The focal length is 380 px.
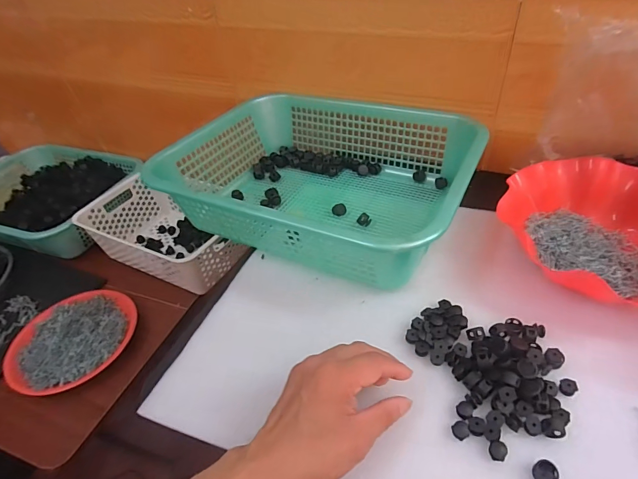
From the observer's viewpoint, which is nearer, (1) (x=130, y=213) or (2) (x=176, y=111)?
(1) (x=130, y=213)

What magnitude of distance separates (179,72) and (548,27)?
99.7 centimetres

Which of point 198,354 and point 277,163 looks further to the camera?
point 277,163

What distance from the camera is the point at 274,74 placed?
2.144 ft

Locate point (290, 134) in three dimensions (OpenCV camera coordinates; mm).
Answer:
(-47, -184, 663)

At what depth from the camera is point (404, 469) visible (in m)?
0.293

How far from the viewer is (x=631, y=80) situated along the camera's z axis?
0.386 meters

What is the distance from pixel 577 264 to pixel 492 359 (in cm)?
16.3

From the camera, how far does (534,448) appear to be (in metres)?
0.289

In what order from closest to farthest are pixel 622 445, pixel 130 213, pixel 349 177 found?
pixel 622 445
pixel 349 177
pixel 130 213

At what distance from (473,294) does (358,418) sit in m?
0.209

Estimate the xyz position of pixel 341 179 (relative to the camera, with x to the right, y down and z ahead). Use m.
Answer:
(0.038, -0.094, 0.592)

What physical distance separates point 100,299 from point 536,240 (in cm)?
72.9

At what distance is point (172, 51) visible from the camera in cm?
109.4

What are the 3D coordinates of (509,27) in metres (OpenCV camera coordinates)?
(0.240, -0.266, 0.453)

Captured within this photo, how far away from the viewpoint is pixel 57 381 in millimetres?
612

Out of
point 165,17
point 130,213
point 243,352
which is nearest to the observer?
point 243,352

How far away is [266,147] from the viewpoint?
66.4cm

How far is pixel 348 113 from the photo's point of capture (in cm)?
60.0

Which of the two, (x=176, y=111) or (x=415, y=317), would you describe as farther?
(x=176, y=111)

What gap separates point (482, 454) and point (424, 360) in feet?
0.292

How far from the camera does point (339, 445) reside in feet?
0.847

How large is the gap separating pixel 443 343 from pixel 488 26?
403 mm
